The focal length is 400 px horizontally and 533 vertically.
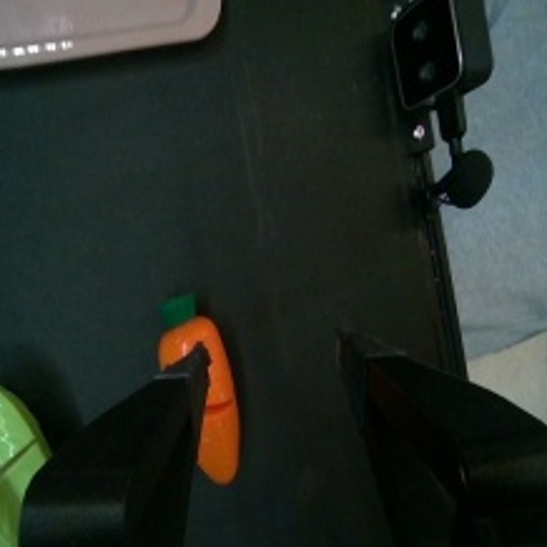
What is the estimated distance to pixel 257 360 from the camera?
0.744 ft

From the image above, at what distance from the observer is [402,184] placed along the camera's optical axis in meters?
0.24

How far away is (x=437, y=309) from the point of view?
25.3 cm

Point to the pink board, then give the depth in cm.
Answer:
(71, 16), 20.0 cm

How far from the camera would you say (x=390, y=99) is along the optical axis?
0.24 metres

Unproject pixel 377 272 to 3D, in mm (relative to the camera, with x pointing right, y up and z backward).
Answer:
(64, 0, -242)

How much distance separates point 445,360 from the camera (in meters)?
0.26

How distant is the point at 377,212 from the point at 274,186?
0.07m

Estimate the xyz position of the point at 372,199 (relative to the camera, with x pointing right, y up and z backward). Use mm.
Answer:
(60, 33, -240)

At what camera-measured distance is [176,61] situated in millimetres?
213

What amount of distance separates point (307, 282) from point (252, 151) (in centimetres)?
6.4

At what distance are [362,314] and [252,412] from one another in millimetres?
80

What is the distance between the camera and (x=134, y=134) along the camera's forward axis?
0.683 ft

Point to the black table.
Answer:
(322,196)

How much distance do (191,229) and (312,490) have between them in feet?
0.45

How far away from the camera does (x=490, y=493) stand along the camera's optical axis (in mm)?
71

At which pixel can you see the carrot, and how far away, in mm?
(219, 435), 203 mm
